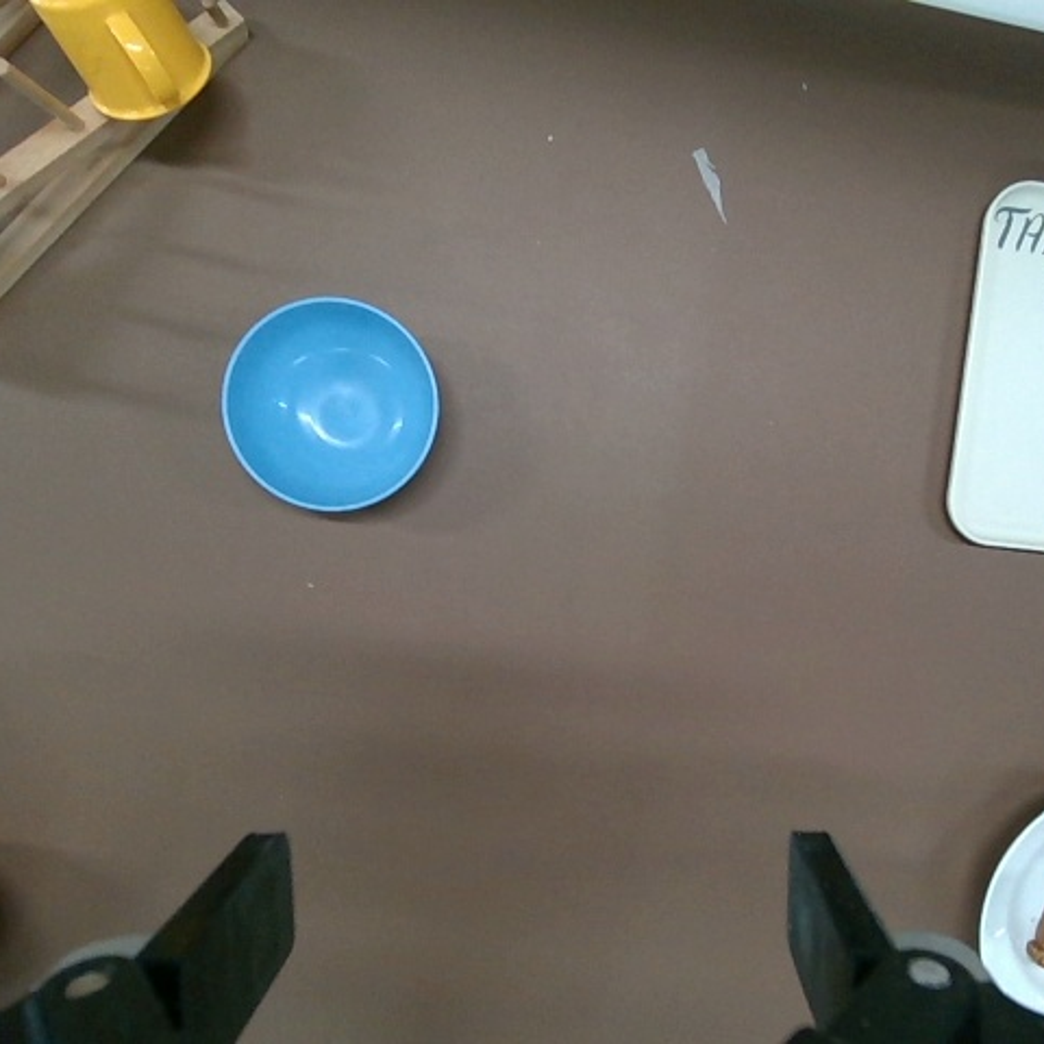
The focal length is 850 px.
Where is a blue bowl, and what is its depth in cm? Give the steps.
Location: (331, 392)
Edges: (222, 404), (438, 404)
Apparent size = 438 - 222 = 216 px
Physical size ≈ 13.4 cm
Depth = focal length × physical size / apparent size = 850 × 13.4 / 216 = 52.7 cm
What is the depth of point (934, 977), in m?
0.10
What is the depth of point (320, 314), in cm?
53.4
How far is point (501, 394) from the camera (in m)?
0.59
